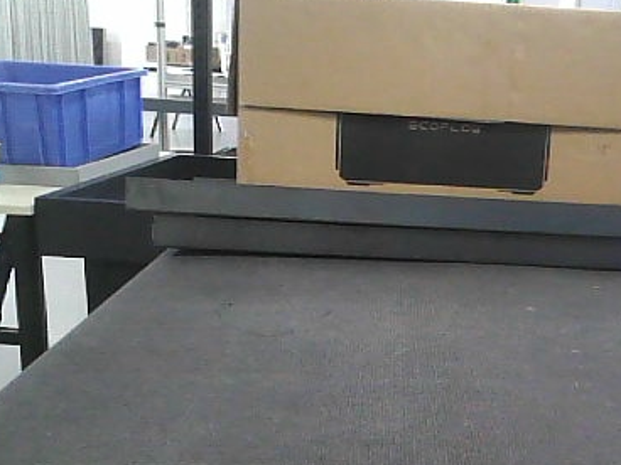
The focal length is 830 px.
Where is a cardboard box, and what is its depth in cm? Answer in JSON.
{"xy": [441, 95], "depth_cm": 91.8}
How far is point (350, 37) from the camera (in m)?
0.904
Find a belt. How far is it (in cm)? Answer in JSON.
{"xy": [572, 373], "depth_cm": 63.9}
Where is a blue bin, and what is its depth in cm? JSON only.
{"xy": [21, 112], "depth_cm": 143.5}
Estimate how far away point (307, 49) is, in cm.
90.5
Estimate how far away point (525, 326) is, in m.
0.746
